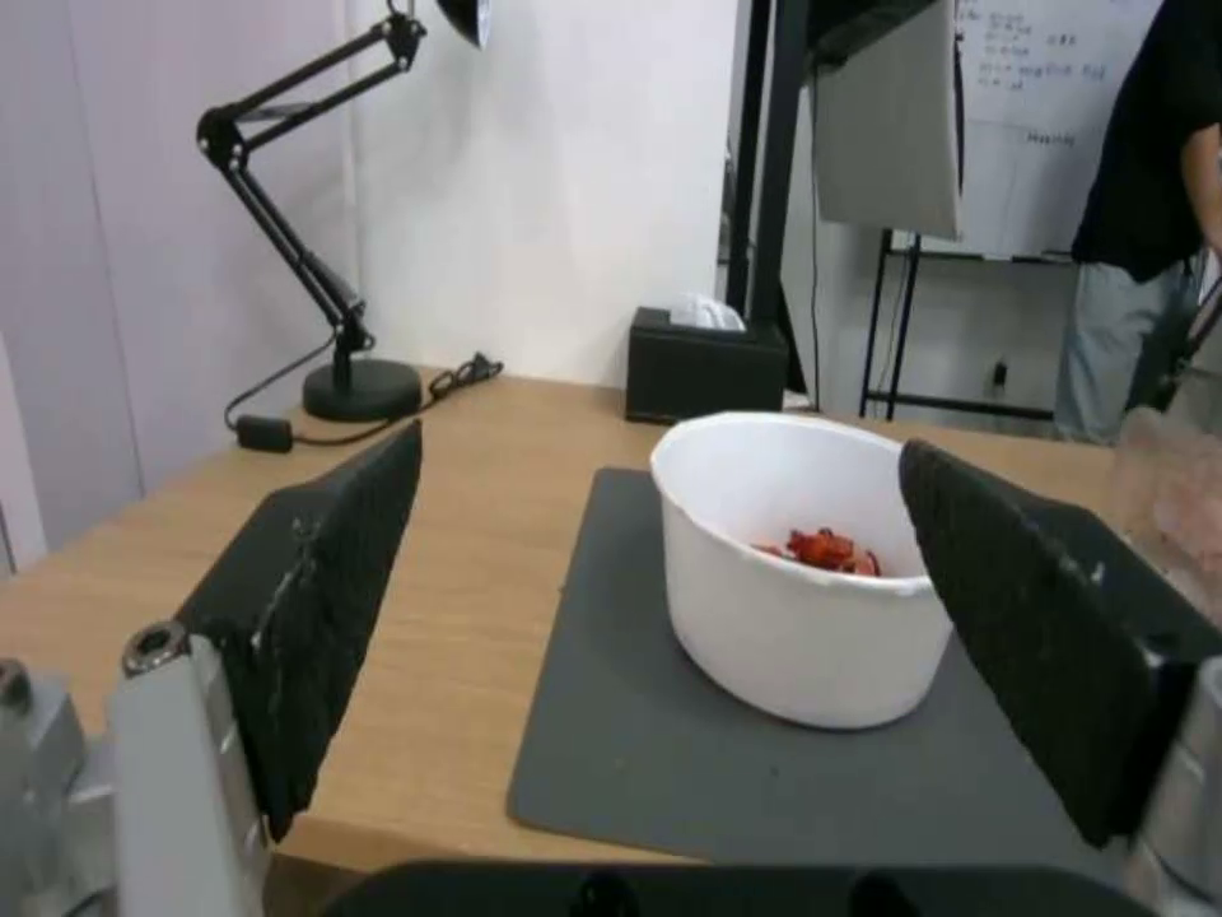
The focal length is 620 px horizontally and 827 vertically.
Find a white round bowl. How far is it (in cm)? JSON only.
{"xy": [834, 651], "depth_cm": 35.1}
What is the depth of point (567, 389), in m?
0.888
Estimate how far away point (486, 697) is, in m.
0.390
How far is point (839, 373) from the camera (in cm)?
298.6
